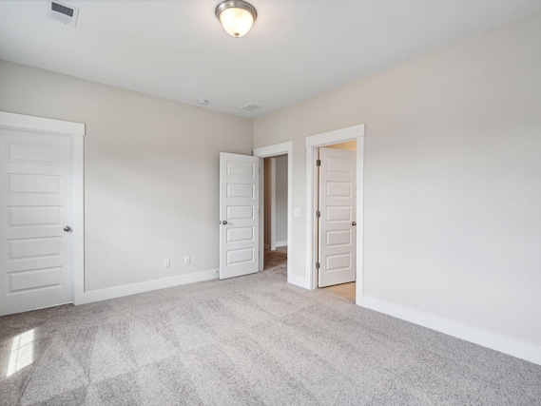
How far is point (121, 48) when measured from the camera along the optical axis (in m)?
2.64

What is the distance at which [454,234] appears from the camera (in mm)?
2646

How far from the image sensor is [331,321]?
293 cm

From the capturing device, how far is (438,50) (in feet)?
8.91

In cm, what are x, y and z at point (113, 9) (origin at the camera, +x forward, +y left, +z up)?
(211, 124, 152)

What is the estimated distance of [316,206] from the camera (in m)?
3.99

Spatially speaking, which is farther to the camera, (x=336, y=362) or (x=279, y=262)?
(x=279, y=262)

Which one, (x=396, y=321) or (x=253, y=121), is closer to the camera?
(x=396, y=321)

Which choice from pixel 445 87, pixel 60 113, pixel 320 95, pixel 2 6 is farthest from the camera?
pixel 320 95

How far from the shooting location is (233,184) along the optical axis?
4.55 metres

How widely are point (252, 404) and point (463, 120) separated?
2.95 meters

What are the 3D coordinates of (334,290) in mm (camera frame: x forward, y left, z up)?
(3953, -918, -1269)

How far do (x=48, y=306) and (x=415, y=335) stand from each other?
13.5ft

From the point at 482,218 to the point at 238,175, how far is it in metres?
3.31

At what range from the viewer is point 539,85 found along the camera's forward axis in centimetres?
221

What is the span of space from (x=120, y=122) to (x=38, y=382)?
2.93 metres

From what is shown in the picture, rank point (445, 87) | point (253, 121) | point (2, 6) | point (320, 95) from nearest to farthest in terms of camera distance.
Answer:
1. point (2, 6)
2. point (445, 87)
3. point (320, 95)
4. point (253, 121)

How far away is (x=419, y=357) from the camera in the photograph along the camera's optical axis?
2284 mm

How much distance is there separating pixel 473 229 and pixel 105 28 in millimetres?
3746

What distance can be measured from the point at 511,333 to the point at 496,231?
2.82 feet

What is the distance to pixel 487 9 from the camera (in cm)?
215

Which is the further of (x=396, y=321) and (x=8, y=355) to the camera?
(x=396, y=321)

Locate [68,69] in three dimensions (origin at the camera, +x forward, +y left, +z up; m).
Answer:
(3.06, 2.31, 1.53)
